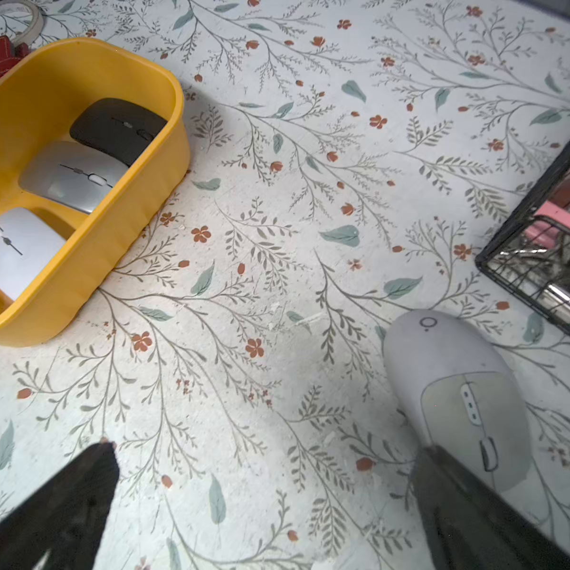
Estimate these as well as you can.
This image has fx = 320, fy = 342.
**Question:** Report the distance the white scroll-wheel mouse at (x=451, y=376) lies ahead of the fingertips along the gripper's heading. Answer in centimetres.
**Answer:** 8.4 cm

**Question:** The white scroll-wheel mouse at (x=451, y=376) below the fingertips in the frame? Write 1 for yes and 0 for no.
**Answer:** 0

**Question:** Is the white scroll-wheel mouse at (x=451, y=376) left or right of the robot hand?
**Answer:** Right

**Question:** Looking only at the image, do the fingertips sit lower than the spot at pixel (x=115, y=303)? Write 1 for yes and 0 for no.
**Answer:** 1

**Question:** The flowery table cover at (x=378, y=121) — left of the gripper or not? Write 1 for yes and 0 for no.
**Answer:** 0

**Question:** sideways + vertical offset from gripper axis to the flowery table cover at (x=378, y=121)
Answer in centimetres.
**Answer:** Right: 10.4 cm / up: 7.7 cm

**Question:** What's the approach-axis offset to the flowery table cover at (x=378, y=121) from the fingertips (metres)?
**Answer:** 0.280 m

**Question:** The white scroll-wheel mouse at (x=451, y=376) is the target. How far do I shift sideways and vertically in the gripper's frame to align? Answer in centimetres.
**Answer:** Right: 10.7 cm / down: 4.5 cm

